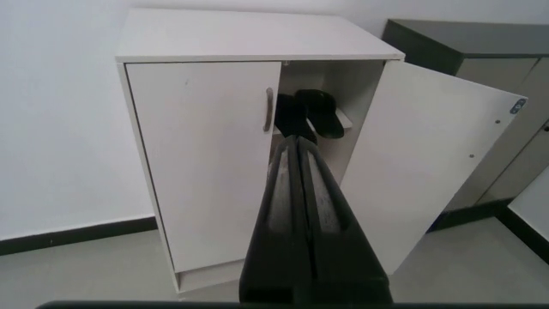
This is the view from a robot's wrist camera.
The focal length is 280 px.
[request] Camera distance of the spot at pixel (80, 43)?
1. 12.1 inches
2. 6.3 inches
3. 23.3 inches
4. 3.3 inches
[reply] 3
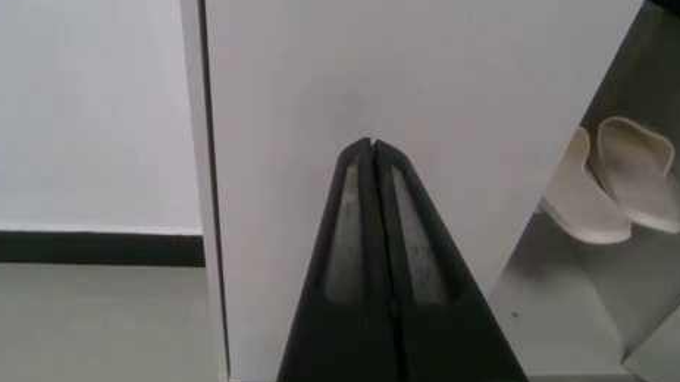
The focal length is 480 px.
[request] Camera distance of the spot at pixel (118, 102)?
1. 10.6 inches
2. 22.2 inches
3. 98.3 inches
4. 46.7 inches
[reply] 2
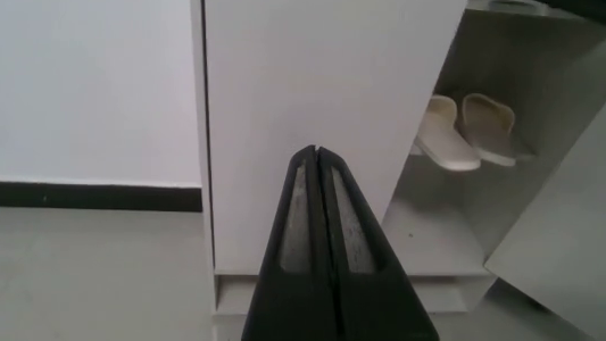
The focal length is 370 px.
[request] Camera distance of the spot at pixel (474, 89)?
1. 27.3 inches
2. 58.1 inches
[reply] 1
